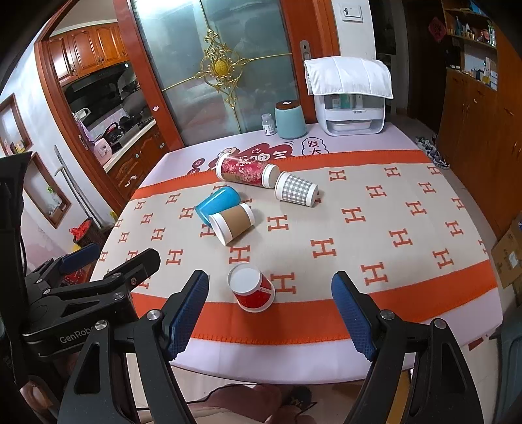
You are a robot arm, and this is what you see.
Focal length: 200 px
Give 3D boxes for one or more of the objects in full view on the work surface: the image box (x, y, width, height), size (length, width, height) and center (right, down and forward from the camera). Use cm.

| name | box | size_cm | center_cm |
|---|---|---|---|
| red paper cup | [227, 263, 48, 49] | [6.1, 5.7, 7.5] | [-1.1, 12.7, 30.8] |
| brown paper cup | [208, 204, 47, 42] | [8.8, 5.6, 7.1] | [-5.7, 2.5, 42.4] |
| checkered paper cup | [275, 172, 43, 35] | [8.6, 4.7, 6.6] | [8.1, -4.1, 44.7] |

